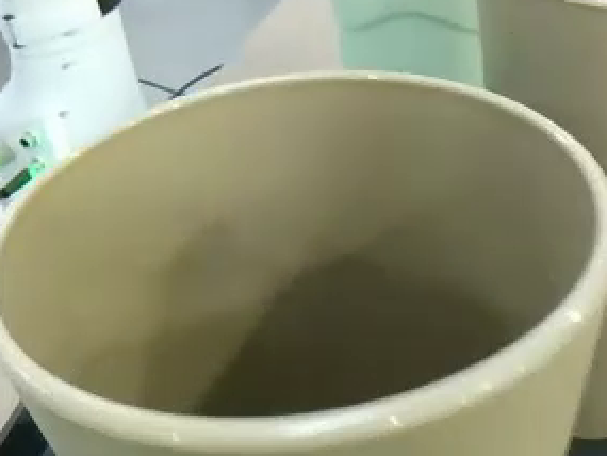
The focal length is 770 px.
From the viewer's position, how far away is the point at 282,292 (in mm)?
158

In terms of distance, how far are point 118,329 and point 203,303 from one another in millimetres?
22

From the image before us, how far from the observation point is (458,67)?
0.30 meters

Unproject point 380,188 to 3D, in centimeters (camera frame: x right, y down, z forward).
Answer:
(1.4, -0.7, 14.2)

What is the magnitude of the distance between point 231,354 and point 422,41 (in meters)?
0.18

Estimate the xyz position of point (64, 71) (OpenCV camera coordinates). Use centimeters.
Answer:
(-21.1, -14.5, 66.3)

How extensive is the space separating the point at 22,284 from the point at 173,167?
40 millimetres

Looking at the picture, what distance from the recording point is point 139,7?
3909 mm

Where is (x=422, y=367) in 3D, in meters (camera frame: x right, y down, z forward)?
(0.025, 0.029, 0.158)

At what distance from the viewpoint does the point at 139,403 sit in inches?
5.57

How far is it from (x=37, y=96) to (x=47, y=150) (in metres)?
0.05

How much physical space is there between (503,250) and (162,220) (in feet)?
0.20

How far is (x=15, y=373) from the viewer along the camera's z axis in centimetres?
8.2

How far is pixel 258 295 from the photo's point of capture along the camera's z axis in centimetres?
15.7

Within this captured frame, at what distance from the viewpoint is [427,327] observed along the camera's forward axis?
0.502 feet

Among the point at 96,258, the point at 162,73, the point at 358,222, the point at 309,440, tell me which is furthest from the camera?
the point at 162,73

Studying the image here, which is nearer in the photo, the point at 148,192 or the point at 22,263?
the point at 22,263

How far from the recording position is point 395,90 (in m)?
0.13

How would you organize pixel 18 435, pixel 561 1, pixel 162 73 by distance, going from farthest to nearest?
pixel 162 73, pixel 18 435, pixel 561 1

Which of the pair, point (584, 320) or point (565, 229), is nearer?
point (584, 320)

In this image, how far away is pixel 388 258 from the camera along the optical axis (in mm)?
150

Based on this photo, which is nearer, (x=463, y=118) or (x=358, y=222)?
(x=463, y=118)

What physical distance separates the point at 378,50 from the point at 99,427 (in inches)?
10.23
